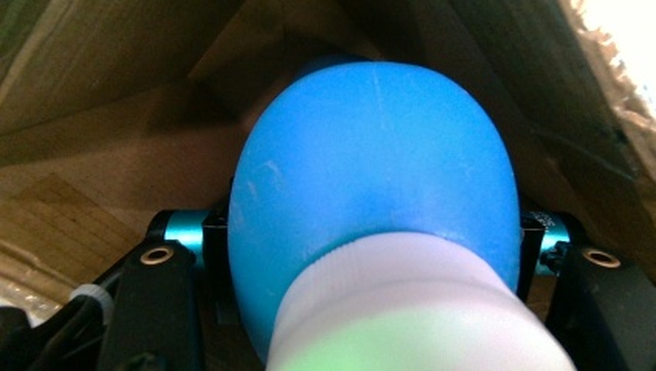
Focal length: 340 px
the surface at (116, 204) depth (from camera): 0.090 m.
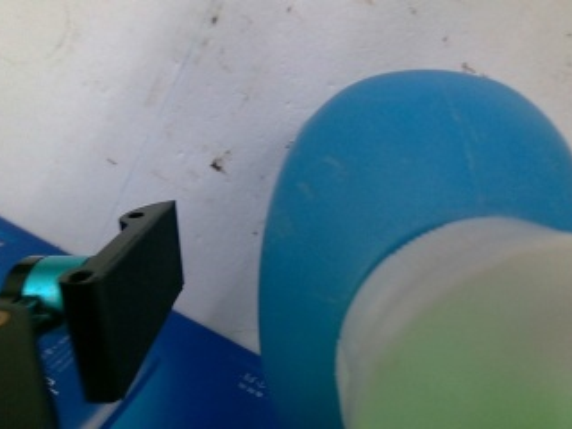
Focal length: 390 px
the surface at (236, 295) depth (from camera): 0.228 m.
